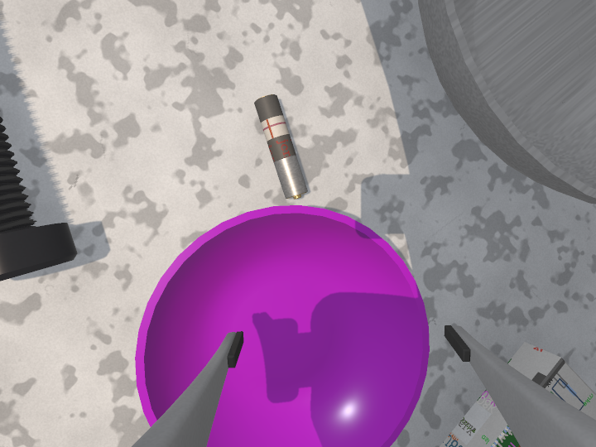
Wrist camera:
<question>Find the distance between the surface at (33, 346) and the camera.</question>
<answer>~6.2 in</answer>
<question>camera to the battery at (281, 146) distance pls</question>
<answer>~6.4 in</answer>
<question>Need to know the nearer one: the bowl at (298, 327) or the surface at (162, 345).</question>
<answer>the surface at (162, 345)</answer>
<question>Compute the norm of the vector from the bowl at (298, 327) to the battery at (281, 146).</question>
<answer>~3.2 in</answer>
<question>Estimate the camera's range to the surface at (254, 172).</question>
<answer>~6.8 in</answer>
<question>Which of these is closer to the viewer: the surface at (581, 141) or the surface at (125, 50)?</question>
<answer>the surface at (125, 50)</answer>
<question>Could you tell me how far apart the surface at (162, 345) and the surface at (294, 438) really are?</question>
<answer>~2.8 in</answer>
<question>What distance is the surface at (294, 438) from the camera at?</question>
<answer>~6.5 in</answer>
